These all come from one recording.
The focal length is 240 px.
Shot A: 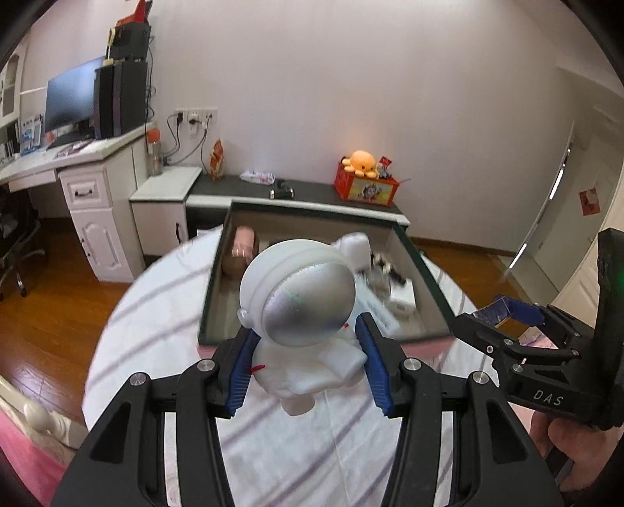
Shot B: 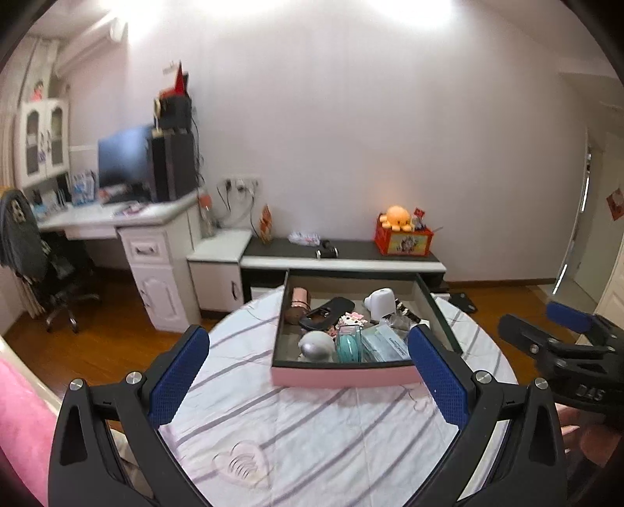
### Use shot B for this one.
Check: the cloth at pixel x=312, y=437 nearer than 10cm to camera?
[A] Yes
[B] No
[B]

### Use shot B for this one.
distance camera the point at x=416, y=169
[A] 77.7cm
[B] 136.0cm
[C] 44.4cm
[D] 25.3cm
[B]

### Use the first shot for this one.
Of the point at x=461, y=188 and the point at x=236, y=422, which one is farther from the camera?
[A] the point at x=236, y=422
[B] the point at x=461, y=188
[B]

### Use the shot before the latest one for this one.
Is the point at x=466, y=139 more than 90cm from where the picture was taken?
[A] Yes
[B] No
[A]

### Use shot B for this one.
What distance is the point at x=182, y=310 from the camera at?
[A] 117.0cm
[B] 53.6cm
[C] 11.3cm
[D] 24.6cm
[A]

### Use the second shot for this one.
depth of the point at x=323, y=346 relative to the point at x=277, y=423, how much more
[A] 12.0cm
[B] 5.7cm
[B]

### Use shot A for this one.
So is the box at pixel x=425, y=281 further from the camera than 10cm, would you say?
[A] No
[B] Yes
[B]

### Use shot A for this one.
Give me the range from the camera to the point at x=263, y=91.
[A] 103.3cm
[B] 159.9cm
[A]

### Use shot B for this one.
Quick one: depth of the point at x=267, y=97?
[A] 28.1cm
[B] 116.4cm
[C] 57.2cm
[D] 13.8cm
[B]

